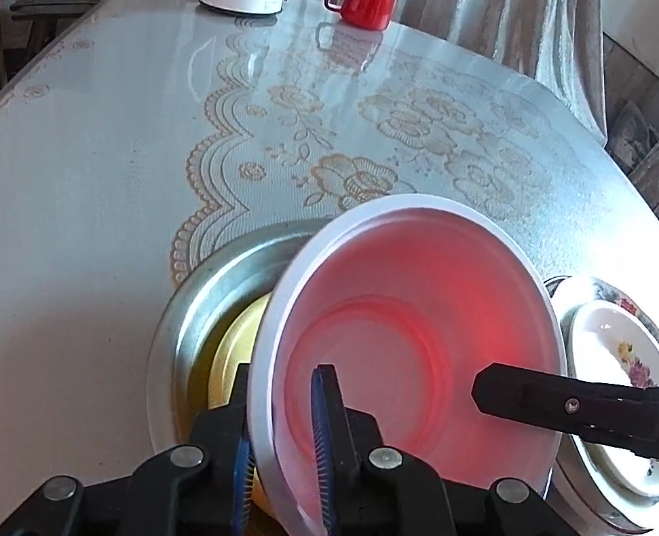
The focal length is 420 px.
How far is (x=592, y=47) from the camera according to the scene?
1.538m

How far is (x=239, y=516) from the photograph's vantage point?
6.3cm

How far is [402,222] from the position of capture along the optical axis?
129mm

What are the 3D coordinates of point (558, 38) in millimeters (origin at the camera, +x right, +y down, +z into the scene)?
(1099, -1051, 1520)

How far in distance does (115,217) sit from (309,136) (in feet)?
0.608

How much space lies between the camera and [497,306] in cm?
14.6

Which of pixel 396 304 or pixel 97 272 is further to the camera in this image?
pixel 97 272

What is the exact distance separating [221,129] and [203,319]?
21.8 centimetres

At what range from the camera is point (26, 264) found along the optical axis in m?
0.188

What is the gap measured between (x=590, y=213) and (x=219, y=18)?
0.570m

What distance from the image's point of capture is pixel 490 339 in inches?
5.89

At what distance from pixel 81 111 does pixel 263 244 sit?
0.782ft

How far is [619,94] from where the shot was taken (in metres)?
2.111

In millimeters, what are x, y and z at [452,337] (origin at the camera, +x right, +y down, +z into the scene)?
(48, 27, 155)

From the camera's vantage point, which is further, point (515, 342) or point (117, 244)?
point (117, 244)

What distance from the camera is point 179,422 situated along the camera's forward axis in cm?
12.3

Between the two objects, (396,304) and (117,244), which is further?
(117,244)

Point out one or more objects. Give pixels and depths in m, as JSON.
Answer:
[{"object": "counter", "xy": [31, 214], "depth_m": 0.208}]
